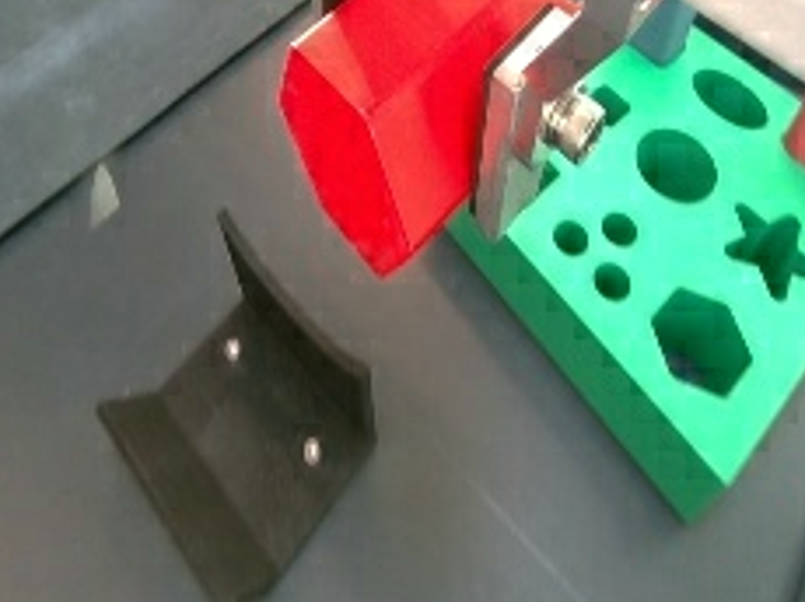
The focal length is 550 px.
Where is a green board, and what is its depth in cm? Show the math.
Position in the image: (687, 274)
Opposite edges: (561, 363), (799, 168)
Apparent size = sqrt((799 - 561)**2 + (363 - 168)**2) = 308 px
True size ~ 19.1 cm
Distance from the camera = focal length * true size / apparent size = 550 * 19.1 / 308 = 34.1 cm
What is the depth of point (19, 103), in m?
0.41
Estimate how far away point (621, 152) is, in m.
0.37
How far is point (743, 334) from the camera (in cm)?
30.5
